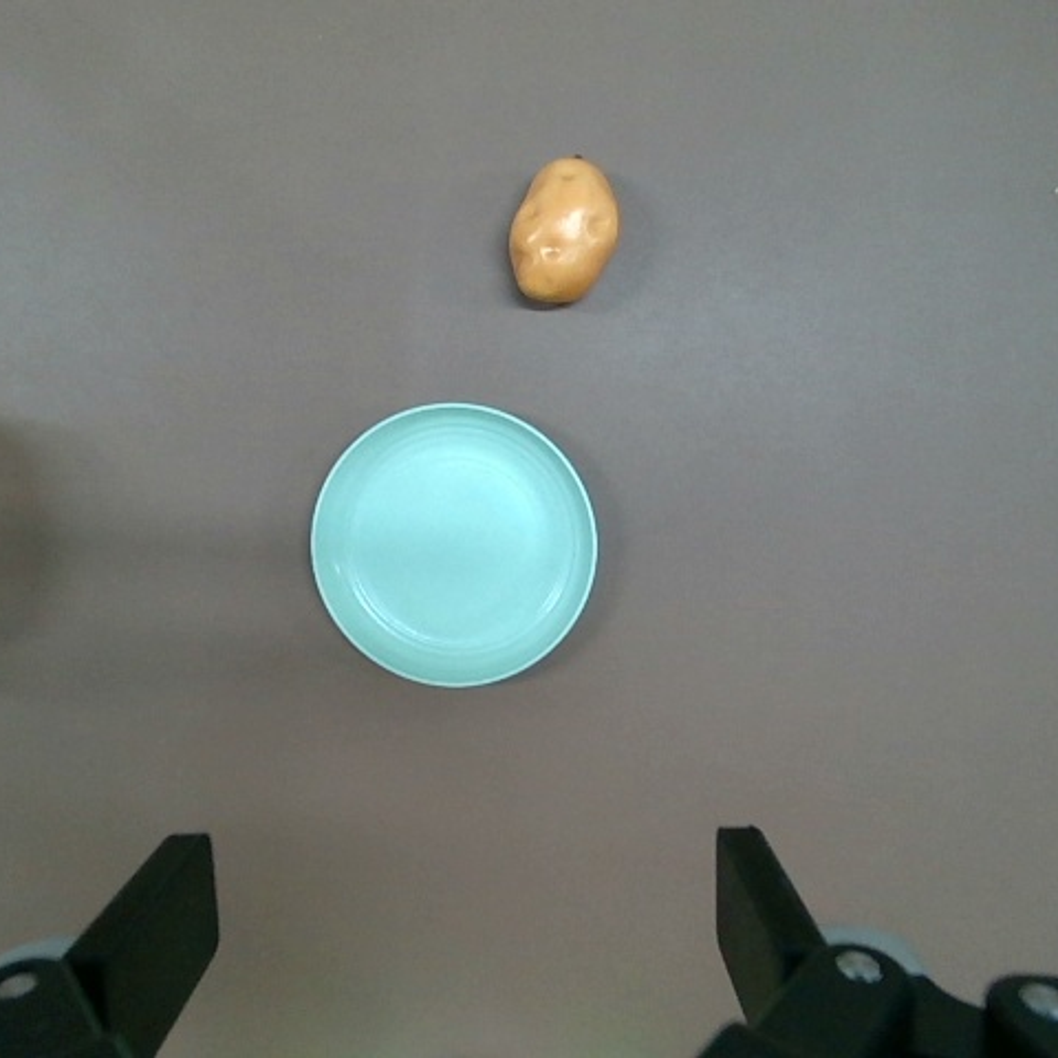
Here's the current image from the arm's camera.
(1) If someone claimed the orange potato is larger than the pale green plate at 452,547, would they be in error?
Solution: yes
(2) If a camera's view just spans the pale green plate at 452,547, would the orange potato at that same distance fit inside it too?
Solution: yes
